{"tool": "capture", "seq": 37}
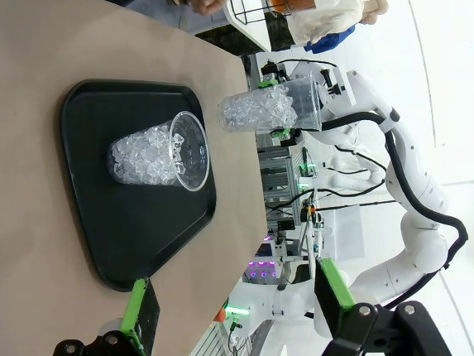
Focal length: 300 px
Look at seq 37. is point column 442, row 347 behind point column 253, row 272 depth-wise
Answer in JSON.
{"value": false}
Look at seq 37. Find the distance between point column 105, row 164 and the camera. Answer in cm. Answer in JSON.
{"value_cm": 35.0}
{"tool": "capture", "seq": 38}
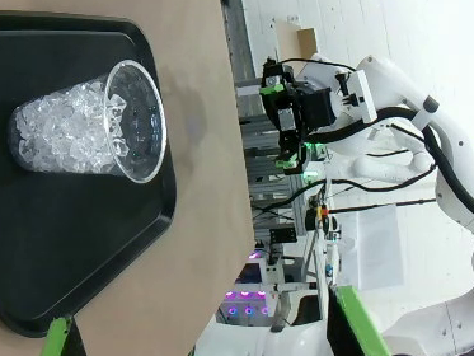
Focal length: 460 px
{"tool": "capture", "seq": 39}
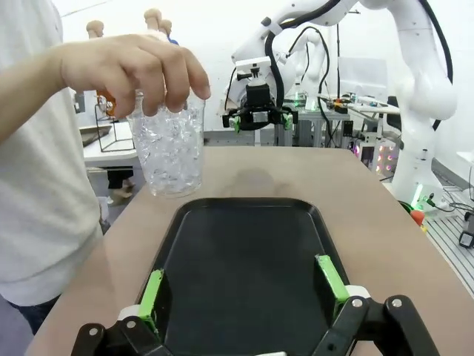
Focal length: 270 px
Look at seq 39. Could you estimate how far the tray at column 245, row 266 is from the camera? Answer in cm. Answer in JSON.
{"value_cm": 37.4}
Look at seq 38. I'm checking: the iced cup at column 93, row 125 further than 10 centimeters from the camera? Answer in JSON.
{"value": true}
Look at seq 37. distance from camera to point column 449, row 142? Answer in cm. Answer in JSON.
{"value_cm": 320.4}
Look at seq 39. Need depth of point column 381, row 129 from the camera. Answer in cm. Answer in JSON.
{"value_cm": 230.5}
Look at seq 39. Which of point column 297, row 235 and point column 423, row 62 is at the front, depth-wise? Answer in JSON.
{"value": "point column 297, row 235"}
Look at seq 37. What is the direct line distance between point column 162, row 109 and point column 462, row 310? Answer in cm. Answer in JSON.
{"value_cm": 359.8}
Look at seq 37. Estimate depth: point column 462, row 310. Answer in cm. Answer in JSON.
{"value_cm": 238.6}
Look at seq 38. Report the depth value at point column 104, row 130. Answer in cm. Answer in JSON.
{"value_cm": 31.2}
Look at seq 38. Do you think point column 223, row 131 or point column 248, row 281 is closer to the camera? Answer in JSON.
{"value": "point column 223, row 131"}
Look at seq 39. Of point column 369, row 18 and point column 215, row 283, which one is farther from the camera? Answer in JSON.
{"value": "point column 369, row 18"}
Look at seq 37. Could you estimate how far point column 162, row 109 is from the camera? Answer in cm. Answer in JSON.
{"value_cm": 47.8}
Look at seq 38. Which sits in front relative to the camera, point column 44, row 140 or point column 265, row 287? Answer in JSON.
{"value": "point column 44, row 140"}
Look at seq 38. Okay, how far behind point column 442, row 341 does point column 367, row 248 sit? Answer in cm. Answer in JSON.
{"value_cm": 182.8}
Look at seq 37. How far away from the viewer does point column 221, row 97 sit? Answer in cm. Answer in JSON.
{"value_cm": 72.5}
